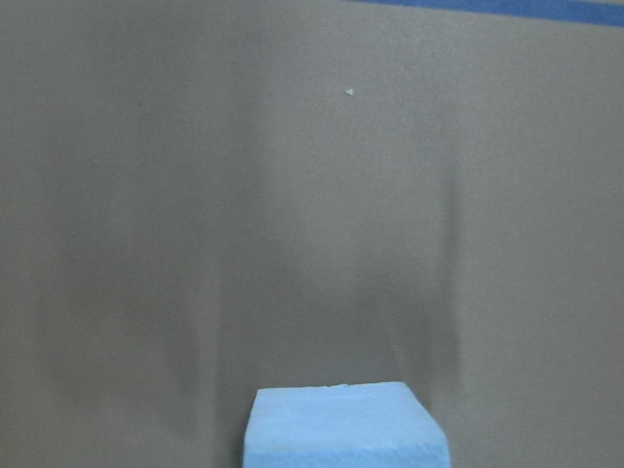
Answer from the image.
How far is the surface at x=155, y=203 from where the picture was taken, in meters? Around 0.187 meters.
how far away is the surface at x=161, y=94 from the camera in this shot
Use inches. Around 7.5 inches.
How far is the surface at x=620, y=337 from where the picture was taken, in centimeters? It's roughly 18.9 centimeters from the lens.
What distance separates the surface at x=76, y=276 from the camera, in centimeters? Close to 18.4 centimeters.
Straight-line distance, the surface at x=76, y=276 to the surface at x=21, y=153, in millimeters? Best guess: 56 millimeters.
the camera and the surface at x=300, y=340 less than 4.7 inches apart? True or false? False.
